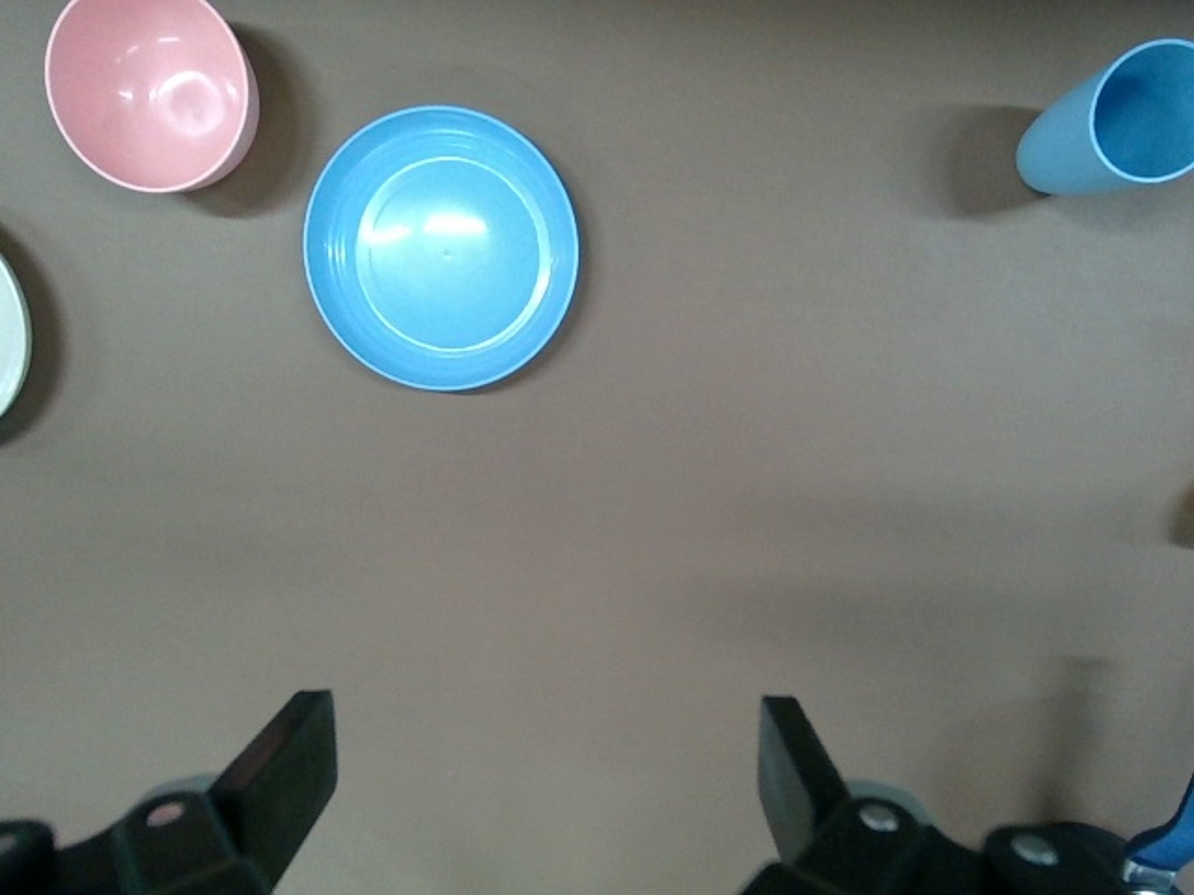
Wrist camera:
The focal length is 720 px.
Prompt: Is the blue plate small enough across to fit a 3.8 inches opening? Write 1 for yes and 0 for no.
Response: 0

